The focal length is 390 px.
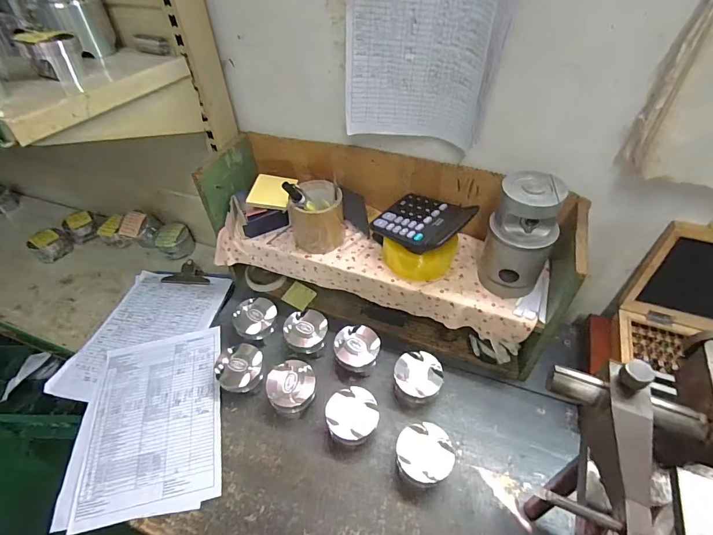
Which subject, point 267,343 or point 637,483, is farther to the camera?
point 267,343

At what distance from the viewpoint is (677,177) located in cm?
47.7

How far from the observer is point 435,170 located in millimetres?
645

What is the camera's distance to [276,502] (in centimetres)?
56.1

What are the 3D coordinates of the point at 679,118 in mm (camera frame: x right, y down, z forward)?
(370, -171, 442)

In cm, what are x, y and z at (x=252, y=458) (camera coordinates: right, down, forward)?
(-16.2, 29.9, 60.1)

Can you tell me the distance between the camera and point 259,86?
0.665 m

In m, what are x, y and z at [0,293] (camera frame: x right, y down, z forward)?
(-0.873, 0.065, 0.946)

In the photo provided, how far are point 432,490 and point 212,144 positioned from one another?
0.674 m

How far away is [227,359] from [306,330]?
14.4cm

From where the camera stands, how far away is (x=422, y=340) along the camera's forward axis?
730mm

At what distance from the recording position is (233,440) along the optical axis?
2.037 ft

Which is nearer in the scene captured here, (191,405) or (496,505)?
(496,505)

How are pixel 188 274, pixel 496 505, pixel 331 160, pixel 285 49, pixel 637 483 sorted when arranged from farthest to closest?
pixel 188 274, pixel 331 160, pixel 285 49, pixel 496 505, pixel 637 483

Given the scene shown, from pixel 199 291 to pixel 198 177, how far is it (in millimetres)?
291

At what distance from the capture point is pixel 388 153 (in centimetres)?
65.4

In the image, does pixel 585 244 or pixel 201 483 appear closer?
pixel 585 244

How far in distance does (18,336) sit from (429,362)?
0.873 meters

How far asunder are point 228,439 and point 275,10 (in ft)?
2.179

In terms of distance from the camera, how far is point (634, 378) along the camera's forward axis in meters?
0.286

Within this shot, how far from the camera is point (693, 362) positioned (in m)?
0.330

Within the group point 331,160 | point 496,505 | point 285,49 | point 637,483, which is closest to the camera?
point 637,483

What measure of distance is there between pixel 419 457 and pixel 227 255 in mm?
478
